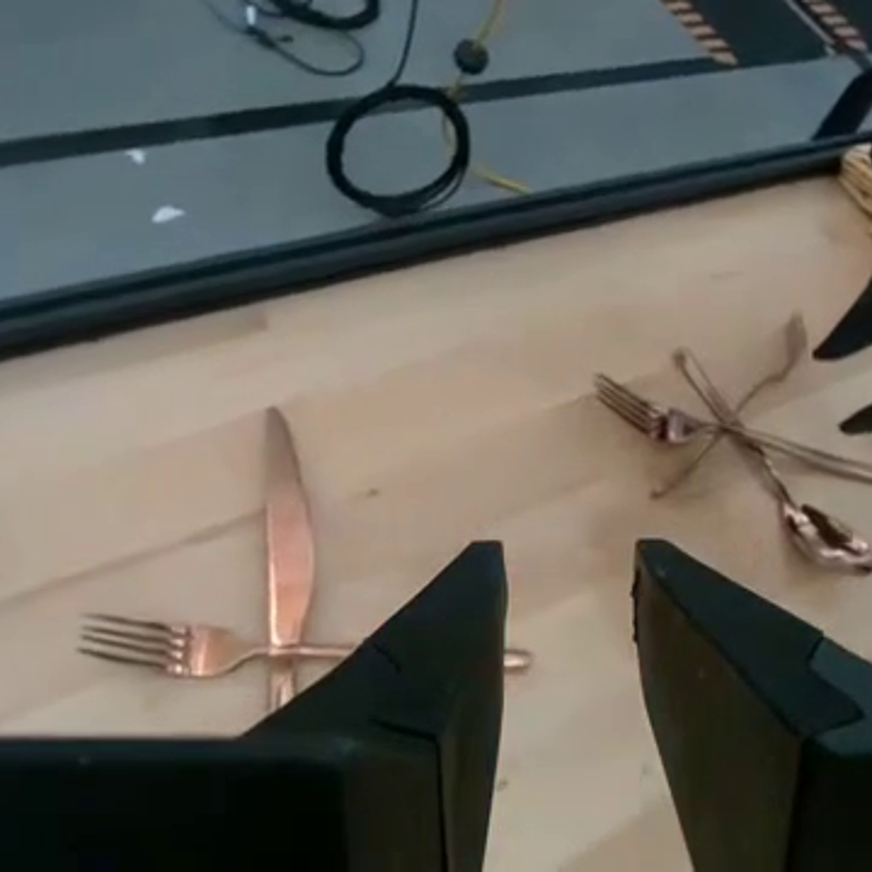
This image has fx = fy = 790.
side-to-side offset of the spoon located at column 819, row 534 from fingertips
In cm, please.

16.5 cm right

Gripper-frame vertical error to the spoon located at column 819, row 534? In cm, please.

13.3 cm down

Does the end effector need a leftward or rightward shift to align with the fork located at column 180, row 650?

Left

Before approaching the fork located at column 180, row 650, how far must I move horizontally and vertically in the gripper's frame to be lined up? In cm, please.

13.4 cm left, then 12.8 cm down

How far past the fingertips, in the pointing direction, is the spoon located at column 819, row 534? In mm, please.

Approx. 281 mm

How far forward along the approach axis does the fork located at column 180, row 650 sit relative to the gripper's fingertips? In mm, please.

Approx. 167 mm

